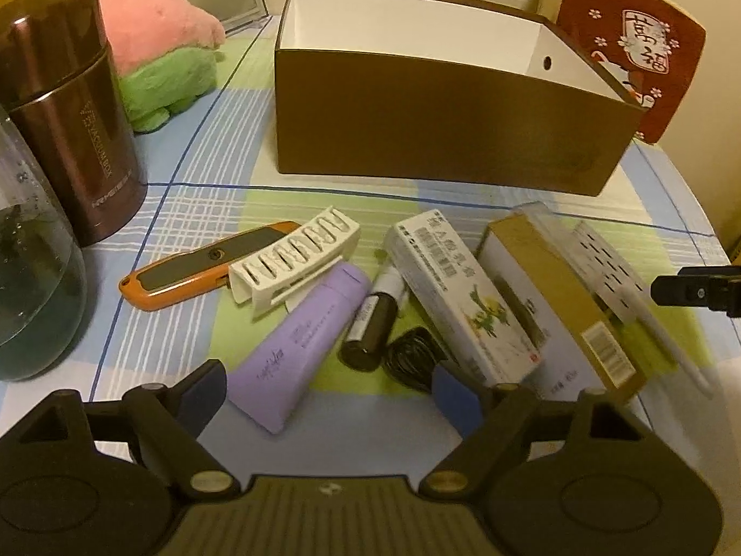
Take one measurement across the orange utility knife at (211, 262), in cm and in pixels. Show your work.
Real span ≈ 3.1 cm
Endpoints: (205, 246), (220, 287)
Apparent span = sqrt((220 - 205)^2 + (287 - 246)^2) = 44 px
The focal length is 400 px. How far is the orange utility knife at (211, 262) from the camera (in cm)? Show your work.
Depth = focal length * real span / apparent span = 400 * 3.1 / 44 = 28.2 cm
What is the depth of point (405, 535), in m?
0.048
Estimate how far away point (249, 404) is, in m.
0.219
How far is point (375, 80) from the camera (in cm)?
27.2
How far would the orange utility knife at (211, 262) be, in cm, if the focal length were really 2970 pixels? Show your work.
Depth = focal length * real span / apparent span = 2970 * 3.1 / 44 = 209.2 cm
